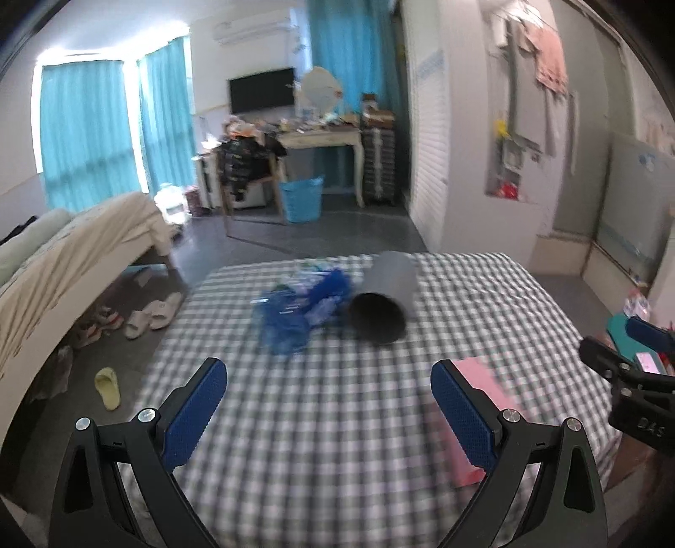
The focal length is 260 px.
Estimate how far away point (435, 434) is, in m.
0.18
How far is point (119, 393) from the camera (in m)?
0.74
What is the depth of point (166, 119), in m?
2.28
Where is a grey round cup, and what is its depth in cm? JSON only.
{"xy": [390, 311], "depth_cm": 29.9}
